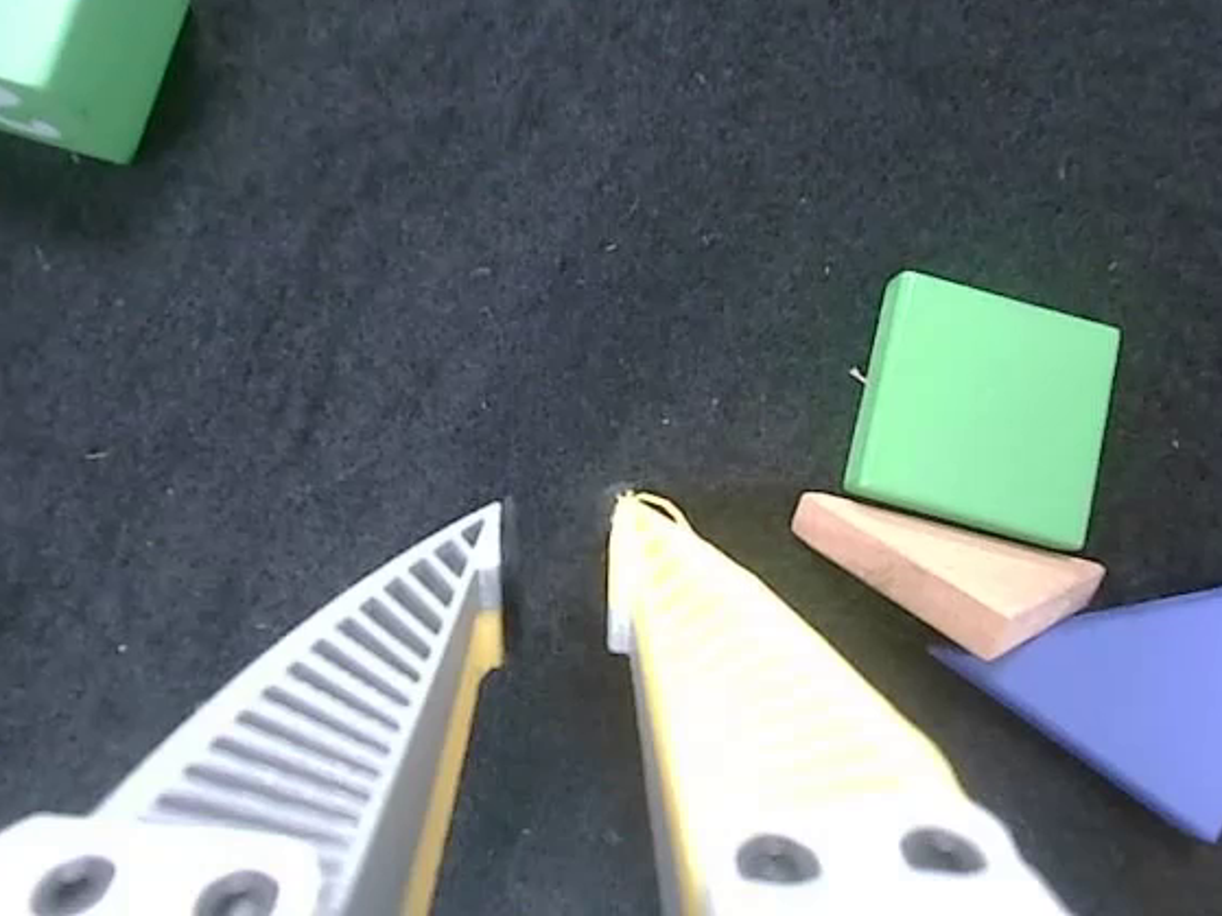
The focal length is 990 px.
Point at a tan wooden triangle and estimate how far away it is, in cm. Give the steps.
Pixel: (945, 571)
Endpoints: (928, 625), (953, 527)
Apparent size = √((953 - 928)² + (625 - 527)²) = 101 px
Actual size ≈ 1.5 cm
Depth = focal length · actual size / apparent size = 990 · 1.5 / 101 = 14.7 cm
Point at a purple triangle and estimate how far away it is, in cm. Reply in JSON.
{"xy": [1164, 694], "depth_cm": 14.1}
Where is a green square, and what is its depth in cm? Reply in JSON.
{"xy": [982, 412], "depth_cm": 14.5}
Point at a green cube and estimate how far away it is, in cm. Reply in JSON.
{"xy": [27, 9], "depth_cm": 12.6}
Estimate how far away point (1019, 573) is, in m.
0.142
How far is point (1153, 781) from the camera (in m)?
0.139
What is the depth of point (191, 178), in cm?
15.2
